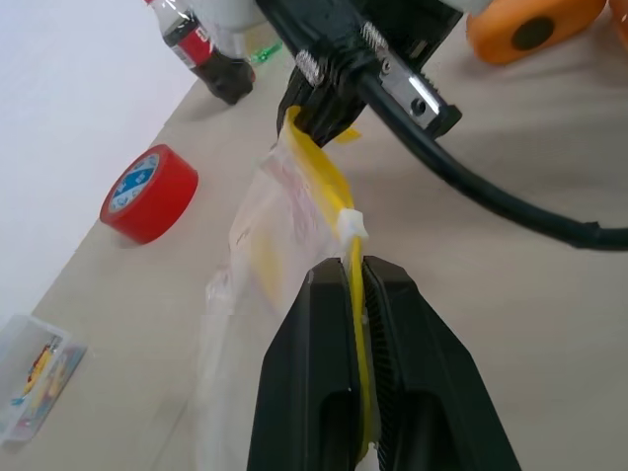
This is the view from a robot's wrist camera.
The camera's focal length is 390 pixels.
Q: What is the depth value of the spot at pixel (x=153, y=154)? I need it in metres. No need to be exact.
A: That's 0.45 m.
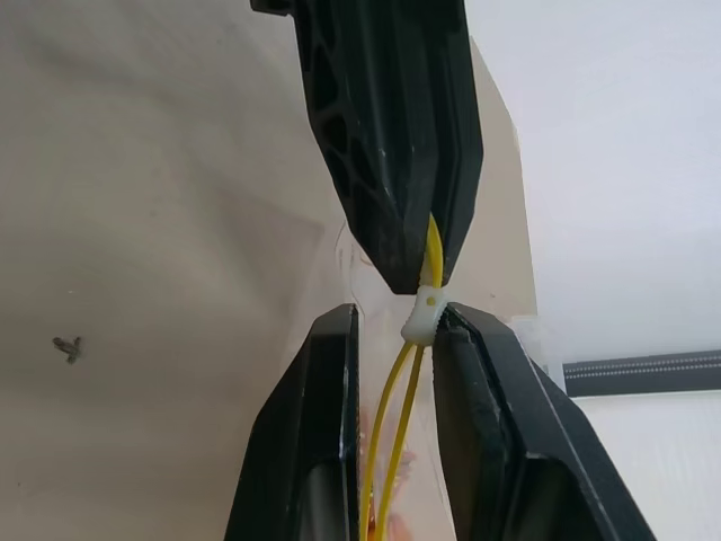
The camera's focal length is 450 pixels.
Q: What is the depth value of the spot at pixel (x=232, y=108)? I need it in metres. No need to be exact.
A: That's 0.21 m.
